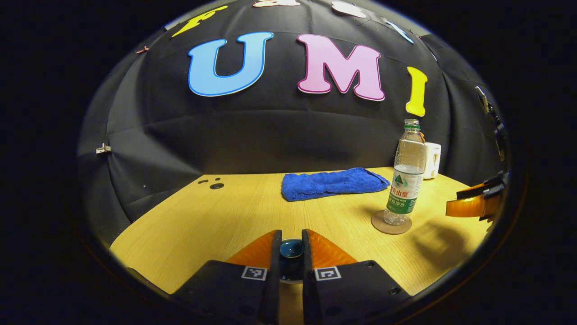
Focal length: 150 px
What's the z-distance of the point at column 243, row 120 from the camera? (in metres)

Its depth is about 0.464 meters.

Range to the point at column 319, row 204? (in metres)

Depth: 0.350 meters.

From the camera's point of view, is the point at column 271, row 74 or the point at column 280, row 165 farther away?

The point at column 280, row 165 is more distant.

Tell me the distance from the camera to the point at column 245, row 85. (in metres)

Maybe 0.394 meters.

